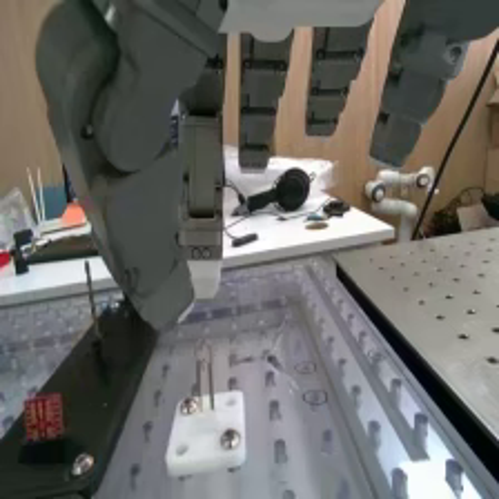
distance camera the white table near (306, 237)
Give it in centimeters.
I'd say 71.2 centimeters.
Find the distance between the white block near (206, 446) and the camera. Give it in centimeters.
I'd say 15.2 centimeters.
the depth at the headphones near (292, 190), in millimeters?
It's roughly 949 millimeters from the lens.
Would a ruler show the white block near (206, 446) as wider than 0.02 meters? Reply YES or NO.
YES
